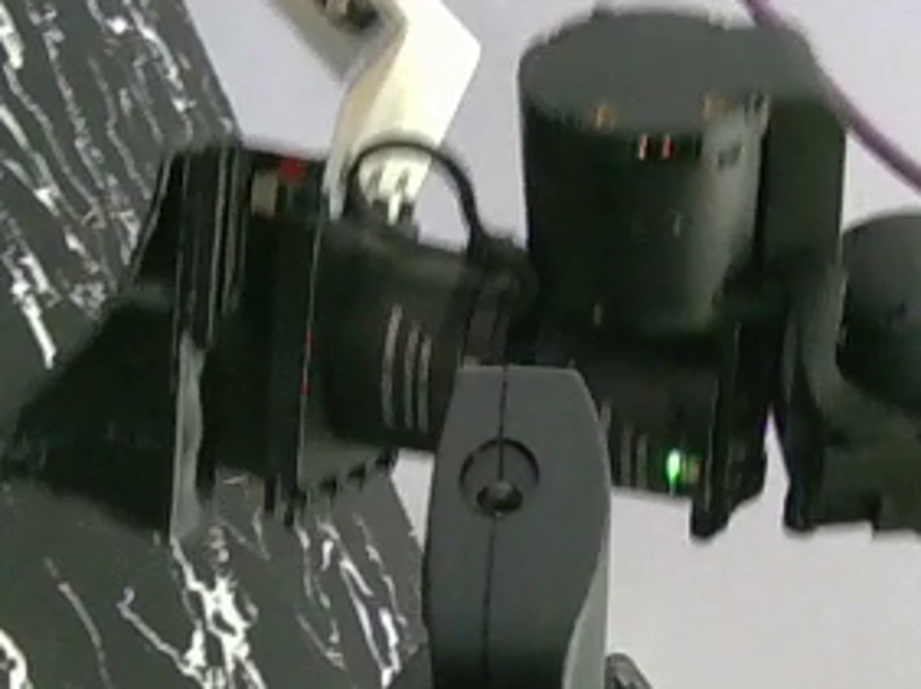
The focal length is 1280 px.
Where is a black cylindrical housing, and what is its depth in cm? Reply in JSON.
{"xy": [641, 158], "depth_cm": 25.6}
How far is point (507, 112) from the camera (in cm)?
76.4
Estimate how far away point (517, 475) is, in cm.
9.4
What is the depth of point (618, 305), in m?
0.29
